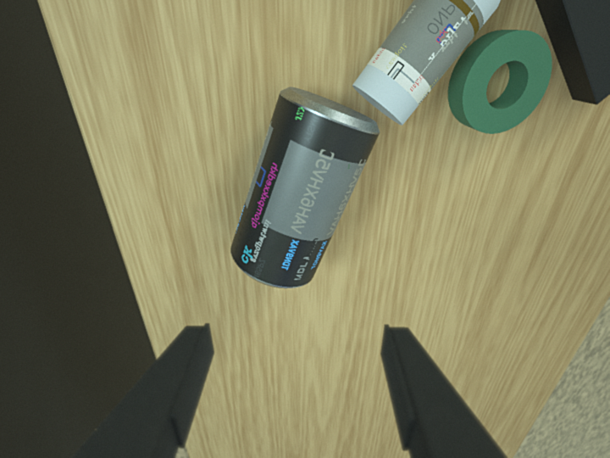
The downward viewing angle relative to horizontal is 57°.
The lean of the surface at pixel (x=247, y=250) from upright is 38°.
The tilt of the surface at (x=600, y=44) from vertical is 90°.
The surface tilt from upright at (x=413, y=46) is 53°.
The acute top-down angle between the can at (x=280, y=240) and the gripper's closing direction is 69°.
